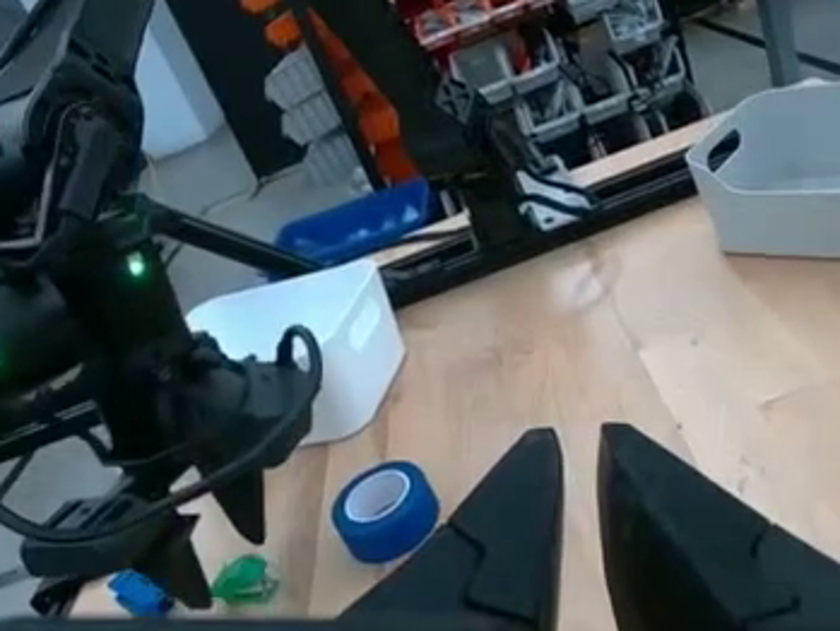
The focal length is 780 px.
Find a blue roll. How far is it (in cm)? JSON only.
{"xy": [386, 509], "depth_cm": 46.1}
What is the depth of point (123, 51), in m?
0.393
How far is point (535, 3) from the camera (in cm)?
218.5
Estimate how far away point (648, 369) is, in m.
0.519
